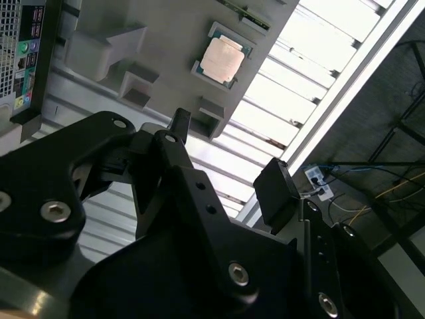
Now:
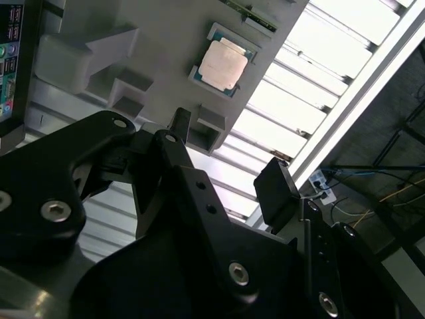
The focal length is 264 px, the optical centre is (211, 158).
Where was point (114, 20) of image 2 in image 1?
[125, 20]
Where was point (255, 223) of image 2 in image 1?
[252, 208]
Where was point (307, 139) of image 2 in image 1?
[299, 129]
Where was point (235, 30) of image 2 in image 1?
[233, 28]
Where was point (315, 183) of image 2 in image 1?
[312, 179]
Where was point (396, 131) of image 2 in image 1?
[391, 128]
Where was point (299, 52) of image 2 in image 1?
[291, 49]
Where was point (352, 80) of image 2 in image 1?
[339, 73]
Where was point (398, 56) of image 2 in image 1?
[379, 52]
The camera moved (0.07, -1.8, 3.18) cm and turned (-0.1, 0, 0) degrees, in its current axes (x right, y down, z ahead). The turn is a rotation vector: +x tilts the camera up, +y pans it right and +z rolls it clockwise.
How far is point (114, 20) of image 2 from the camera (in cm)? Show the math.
Same point in image 1: (125, 20)
Lens distortion: small
Corrected for the turn = (125, 20) rotated by (0.1, 0, 0) degrees = (125, 19)
Parallax in x = 125 − 114 = 11 px
Pixels from centre = 125 − 211 = -86 px
Depth = (focal length × move right − pixels from centre × move ahead) ÷ parallax = (264 × 0.07 − (-86) × 3.18) ÷ 11 = (18.48 − (-273.48)) ÷ 11 = 291.96 ÷ 11 = 26.5 cm
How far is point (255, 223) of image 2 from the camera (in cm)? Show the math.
Same point in image 1: (252, 208)
Lens distortion: small
Corrected for the turn = (252, 208) rotated by (0.1, 0, 0) degrees = (252, 208)
Parallax in y = 208 − 223 = -15 px
Pixels from centre = 208 − 158 = 50 px
Depth = (focal length × move down − pixels from centre × move ahead) ÷ parallax = (264 × (-1.8) − 50 × 3.18) ÷ (-15) = (-475.2 − 159) ÷ (-15) = -634.2 ÷ (-15) = 42.3 cm
